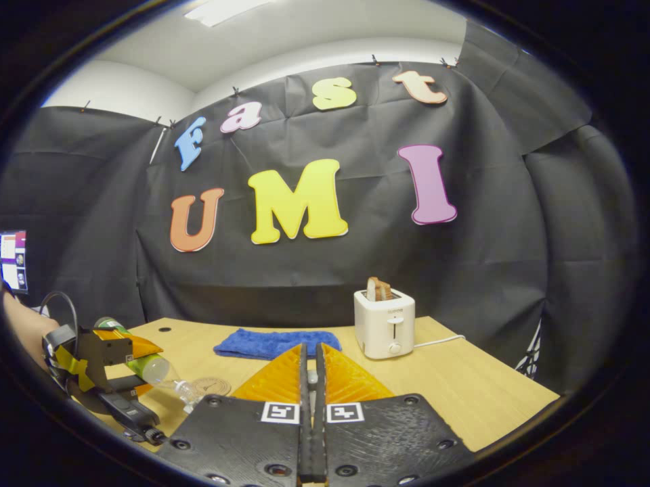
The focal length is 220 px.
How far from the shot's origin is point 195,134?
0.947 m

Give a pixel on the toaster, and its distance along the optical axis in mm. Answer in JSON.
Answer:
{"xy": [385, 323], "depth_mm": 420}

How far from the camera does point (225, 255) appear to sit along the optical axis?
75.3 centimetres

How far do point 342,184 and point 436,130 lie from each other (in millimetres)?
424

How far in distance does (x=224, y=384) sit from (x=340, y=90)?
1260 mm

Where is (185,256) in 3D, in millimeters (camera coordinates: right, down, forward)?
(-585, 61, 785)

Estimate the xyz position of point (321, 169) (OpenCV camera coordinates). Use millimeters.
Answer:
(-9, -297, 731)

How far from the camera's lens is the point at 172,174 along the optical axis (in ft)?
3.000

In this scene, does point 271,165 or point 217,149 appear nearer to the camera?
point 271,165

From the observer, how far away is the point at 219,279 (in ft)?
2.433

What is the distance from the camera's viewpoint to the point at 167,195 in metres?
0.883

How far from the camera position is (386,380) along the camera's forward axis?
33.7cm

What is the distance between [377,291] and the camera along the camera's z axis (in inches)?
20.61

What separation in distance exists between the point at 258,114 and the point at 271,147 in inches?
11.54

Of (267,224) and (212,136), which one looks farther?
(212,136)

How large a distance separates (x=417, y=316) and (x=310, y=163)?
709 mm

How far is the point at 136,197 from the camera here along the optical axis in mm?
852

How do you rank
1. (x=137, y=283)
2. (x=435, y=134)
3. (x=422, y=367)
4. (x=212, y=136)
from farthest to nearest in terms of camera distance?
(x=212, y=136), (x=137, y=283), (x=435, y=134), (x=422, y=367)
